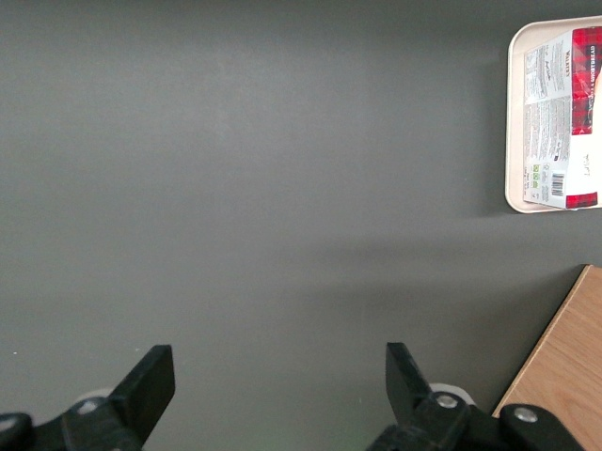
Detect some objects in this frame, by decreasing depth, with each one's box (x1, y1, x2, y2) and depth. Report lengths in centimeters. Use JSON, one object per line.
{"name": "white plastic tray", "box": [505, 16, 602, 213], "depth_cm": 50.7}
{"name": "red plaid food package", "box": [523, 26, 602, 209], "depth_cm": 45.4}

